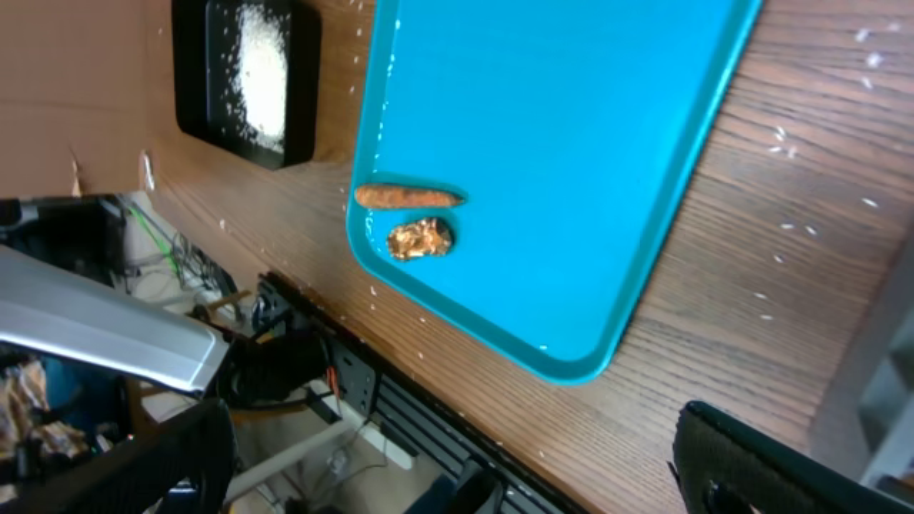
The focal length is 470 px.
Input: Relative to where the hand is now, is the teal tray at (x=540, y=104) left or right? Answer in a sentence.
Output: From the hand's current position, the teal tray at (x=540, y=104) is to the right.
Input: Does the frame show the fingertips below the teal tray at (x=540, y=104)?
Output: Yes.
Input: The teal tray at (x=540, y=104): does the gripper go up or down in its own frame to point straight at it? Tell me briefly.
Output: It's up in the gripper's frame.
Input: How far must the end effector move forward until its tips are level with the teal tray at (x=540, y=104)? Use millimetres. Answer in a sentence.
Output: The axial distance from the jaws to the teal tray at (x=540, y=104) is 299 millimetres.
